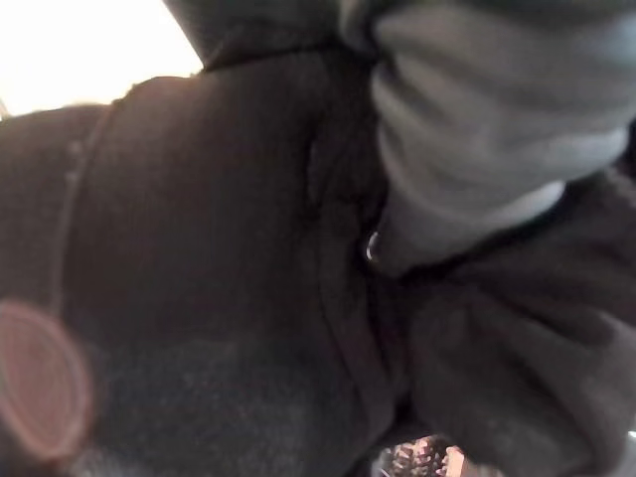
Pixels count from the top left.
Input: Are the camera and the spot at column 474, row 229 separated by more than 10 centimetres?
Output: no
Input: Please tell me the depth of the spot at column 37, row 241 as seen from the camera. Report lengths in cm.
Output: around 9.0 centimetres
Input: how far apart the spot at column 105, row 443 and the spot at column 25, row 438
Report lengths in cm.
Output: around 2.4 centimetres
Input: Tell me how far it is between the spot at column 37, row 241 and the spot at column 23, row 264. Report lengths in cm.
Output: around 0.8 centimetres
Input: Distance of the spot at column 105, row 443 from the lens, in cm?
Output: around 9.0 centimetres
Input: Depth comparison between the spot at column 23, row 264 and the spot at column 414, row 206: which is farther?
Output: the spot at column 23, row 264
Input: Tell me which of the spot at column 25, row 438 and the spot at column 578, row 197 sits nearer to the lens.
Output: the spot at column 578, row 197
